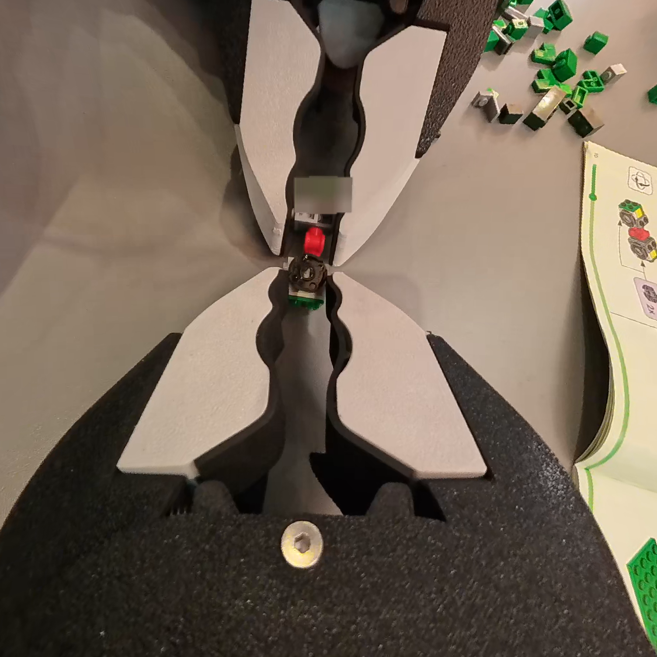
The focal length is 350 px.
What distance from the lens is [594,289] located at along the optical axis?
188 mm

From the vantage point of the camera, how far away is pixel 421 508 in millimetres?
67

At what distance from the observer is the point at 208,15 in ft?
0.61

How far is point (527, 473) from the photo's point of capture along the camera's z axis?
0.07m

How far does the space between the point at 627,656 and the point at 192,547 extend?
5.6 cm

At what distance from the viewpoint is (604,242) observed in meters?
0.21

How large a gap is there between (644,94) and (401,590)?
34.4cm

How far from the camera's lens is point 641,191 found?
220 mm

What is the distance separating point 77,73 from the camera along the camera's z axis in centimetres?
16.3

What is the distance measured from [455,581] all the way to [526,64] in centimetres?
29.7

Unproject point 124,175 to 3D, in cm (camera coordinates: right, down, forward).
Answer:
(-9.9, -7.4, 15.7)

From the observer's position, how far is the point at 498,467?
0.07 m

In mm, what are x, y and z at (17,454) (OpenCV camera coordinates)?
(-116, 46, 127)

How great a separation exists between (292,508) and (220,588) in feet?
0.34

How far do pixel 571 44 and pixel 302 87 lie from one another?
0.790ft

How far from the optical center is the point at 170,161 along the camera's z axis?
16.4cm

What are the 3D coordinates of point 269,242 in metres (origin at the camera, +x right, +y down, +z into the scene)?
(-0.028, -0.040, 0.155)

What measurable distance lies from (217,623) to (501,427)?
2.31 inches
